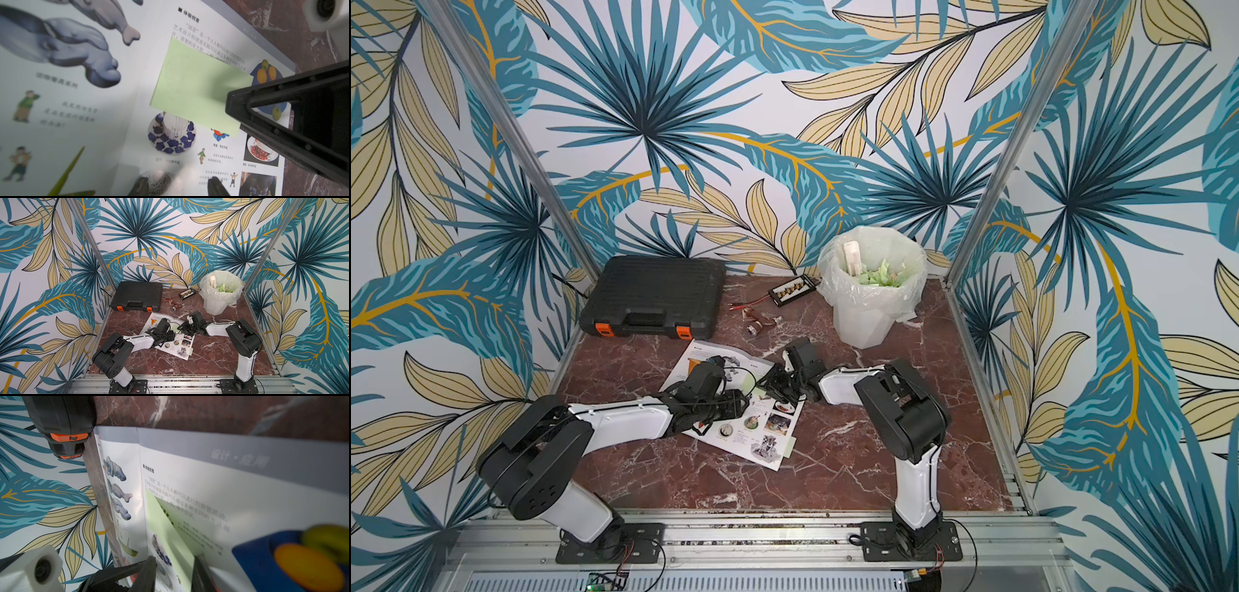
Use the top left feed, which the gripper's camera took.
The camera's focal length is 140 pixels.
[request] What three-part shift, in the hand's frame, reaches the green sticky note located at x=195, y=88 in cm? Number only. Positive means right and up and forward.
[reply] +1.4, +4.3, +4.7
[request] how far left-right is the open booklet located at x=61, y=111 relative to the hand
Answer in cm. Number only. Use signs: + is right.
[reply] -6.4
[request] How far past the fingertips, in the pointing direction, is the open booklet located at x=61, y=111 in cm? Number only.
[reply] 0.6
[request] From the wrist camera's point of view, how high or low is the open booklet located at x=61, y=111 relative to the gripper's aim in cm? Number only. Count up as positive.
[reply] +4.7
